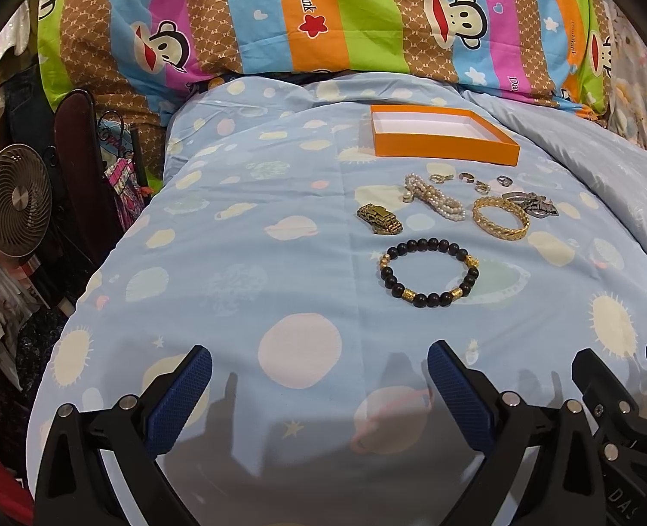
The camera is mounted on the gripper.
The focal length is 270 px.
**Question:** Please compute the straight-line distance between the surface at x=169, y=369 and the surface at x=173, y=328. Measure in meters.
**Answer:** 0.032m

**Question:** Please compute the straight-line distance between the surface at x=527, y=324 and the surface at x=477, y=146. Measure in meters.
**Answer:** 0.251m

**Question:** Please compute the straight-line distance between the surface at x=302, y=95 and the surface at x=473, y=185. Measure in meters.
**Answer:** 0.455m

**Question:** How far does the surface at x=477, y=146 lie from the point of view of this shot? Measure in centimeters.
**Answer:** 27.4cm

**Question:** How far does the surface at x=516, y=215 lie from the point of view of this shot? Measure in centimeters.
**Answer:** 19.9cm

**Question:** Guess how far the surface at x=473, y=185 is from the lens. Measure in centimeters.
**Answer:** 24.4cm

